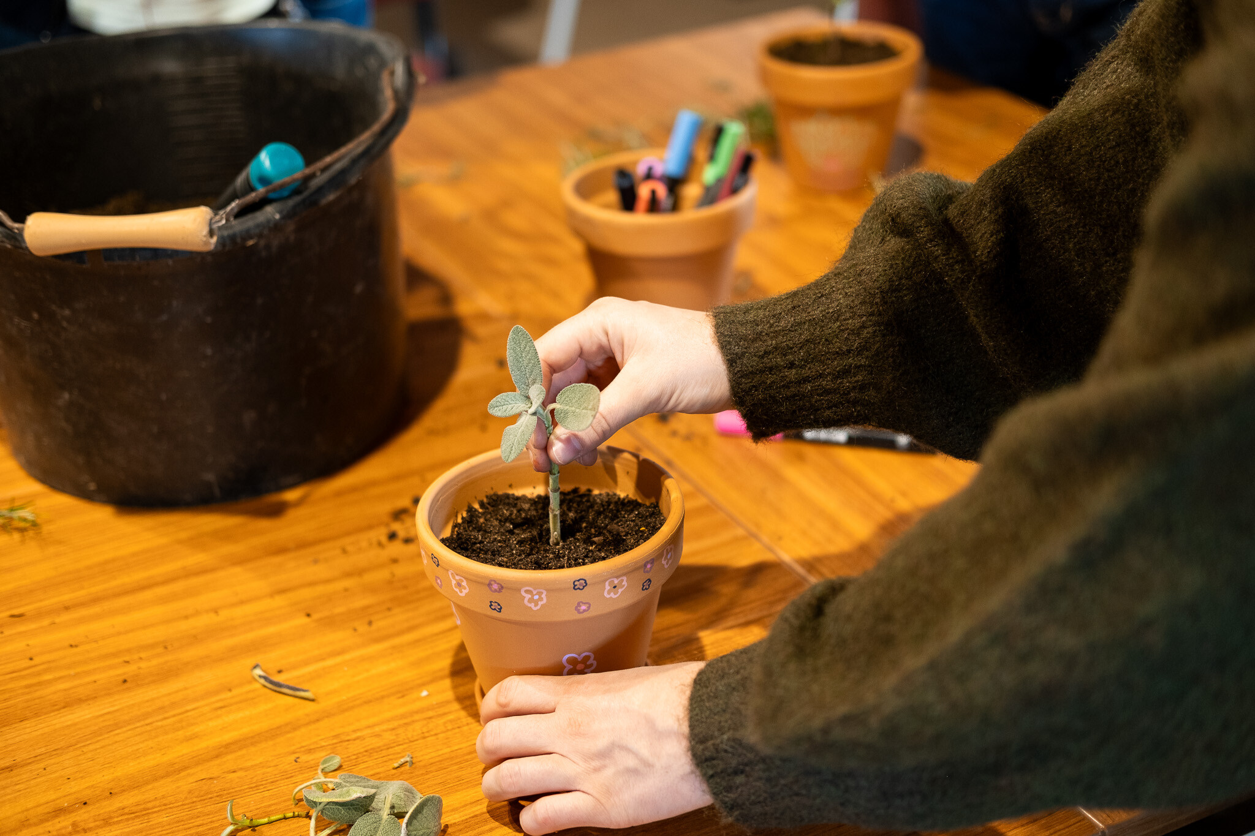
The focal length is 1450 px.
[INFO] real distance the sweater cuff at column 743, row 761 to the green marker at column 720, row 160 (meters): 0.548
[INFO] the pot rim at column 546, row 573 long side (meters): 0.128
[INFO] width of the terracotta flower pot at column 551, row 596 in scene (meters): 0.123
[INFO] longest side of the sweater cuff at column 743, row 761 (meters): 0.081
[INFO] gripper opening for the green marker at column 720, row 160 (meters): 0.016
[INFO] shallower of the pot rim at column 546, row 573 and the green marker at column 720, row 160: pot rim
